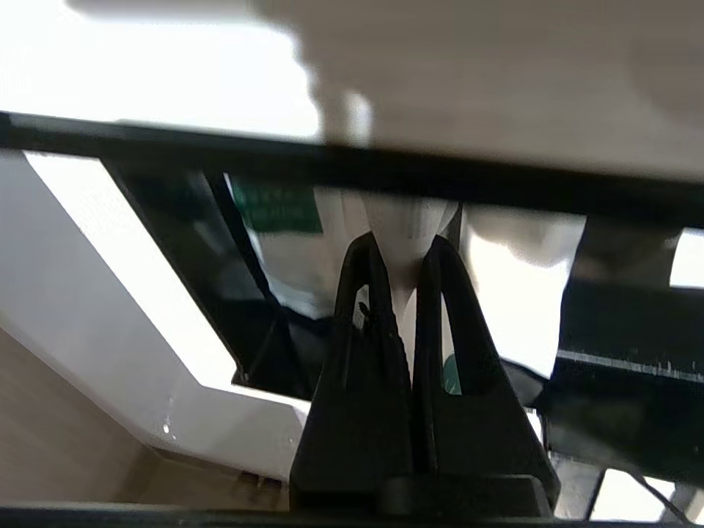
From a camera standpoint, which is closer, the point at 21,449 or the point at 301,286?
the point at 301,286

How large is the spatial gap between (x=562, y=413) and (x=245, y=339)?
0.130m

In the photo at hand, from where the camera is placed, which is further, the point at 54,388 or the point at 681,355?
the point at 54,388

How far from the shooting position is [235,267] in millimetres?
184

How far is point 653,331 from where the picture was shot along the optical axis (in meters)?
0.170

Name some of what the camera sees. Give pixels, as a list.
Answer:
- slim white toiletry packet [409, 219]

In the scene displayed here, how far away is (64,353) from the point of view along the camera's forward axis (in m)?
1.164

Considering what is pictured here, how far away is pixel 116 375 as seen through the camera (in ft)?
3.843

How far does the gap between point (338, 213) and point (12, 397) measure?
4.246ft

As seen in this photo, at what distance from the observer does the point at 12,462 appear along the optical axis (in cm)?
112.7

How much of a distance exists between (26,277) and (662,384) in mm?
1091

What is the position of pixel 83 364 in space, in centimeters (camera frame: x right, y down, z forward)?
(-66.2, 24.9, 118.3)

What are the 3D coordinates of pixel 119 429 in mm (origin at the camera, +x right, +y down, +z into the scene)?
(-672, 479, 1383)

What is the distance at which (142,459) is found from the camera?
4.789 ft

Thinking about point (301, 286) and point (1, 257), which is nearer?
point (301, 286)

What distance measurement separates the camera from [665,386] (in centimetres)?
18.3

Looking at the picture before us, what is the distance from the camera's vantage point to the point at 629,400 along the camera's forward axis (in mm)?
182

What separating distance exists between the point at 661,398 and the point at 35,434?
1385mm
